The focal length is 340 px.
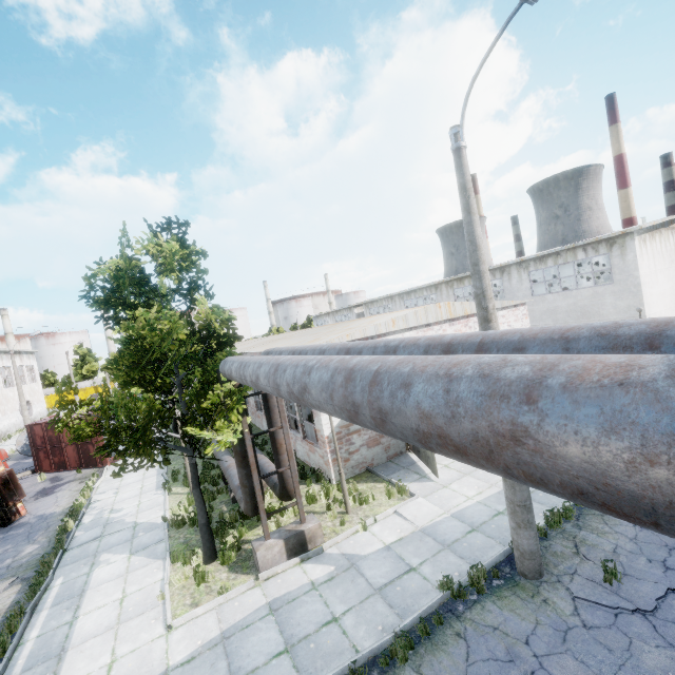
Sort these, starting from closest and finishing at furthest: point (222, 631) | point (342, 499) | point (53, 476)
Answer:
point (222, 631) → point (342, 499) → point (53, 476)

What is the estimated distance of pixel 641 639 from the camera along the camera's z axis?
5.25 meters

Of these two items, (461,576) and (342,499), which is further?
(342,499)

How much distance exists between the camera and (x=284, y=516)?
411 inches

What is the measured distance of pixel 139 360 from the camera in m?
8.16

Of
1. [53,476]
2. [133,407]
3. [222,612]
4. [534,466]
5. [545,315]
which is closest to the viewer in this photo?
[534,466]

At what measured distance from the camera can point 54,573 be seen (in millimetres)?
9938

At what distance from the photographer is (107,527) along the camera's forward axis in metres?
12.1

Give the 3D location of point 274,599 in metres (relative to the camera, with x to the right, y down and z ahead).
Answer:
(-1.38, 5.76, 7.42)

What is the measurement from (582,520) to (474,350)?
8.29 meters

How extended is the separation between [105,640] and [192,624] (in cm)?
187

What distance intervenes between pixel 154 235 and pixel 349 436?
909cm

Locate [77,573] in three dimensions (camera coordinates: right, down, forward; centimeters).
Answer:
(-752, 682, 977)

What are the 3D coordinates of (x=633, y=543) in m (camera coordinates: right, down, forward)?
(6.23, 4.34, 7.11)

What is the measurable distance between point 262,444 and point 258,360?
44.2ft

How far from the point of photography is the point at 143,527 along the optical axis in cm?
1168

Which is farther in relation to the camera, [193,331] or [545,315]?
[545,315]

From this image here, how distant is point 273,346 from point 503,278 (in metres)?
21.8

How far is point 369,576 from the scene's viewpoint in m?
7.54

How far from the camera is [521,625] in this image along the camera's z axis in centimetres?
581

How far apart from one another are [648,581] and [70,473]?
83.9 feet

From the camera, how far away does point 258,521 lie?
10.7 meters

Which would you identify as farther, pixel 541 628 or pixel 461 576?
pixel 461 576
